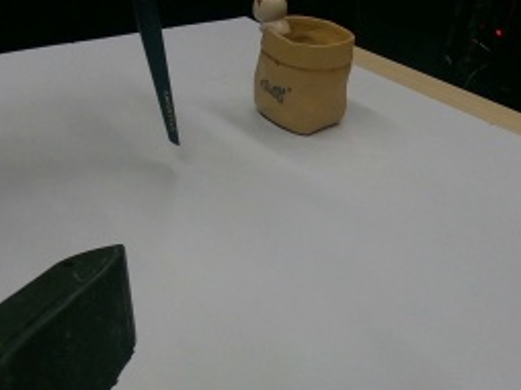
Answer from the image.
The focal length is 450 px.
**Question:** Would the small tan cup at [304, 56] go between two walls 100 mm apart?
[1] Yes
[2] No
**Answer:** [1] Yes

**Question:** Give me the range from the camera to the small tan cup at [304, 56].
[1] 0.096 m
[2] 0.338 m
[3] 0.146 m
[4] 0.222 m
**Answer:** [2] 0.338 m

